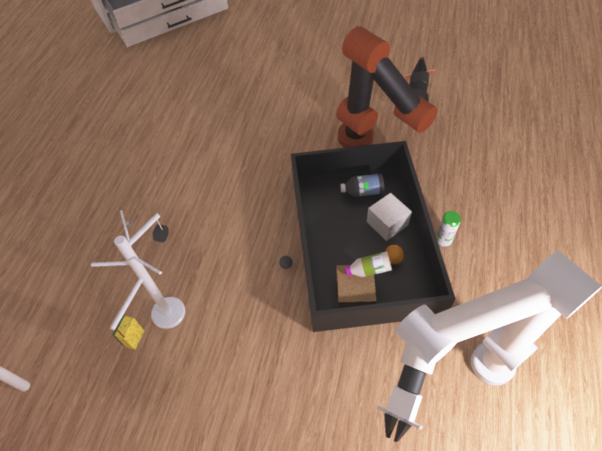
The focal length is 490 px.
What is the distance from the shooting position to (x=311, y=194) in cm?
171.7

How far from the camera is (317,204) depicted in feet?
5.55

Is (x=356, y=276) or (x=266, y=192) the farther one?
(x=266, y=192)

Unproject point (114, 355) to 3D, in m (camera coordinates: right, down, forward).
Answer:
(-0.544, 0.381, 1.426)

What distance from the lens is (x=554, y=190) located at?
1.69m

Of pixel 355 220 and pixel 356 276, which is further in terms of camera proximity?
pixel 355 220

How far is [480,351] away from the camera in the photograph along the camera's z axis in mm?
1352

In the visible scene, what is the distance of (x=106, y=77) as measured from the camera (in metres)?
2.12

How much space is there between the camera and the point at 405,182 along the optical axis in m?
1.69

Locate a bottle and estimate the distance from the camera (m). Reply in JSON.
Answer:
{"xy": [364, 185], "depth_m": 1.650}

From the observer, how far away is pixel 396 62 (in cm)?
209.1

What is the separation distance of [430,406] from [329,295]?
1.371ft

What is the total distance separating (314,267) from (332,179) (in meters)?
0.37

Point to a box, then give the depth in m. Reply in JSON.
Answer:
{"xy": [388, 216], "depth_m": 1.553}

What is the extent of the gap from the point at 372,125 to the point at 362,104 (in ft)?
0.41

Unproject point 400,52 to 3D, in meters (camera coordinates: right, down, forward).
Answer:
(0.435, -0.757, 2.128)

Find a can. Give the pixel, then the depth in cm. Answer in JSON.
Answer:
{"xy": [448, 228], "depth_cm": 148.9}

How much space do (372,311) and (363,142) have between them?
2.305 ft

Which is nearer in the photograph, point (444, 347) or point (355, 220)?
point (444, 347)

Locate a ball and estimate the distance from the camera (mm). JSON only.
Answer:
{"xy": [285, 262], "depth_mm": 1528}

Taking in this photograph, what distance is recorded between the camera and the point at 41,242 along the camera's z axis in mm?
1658
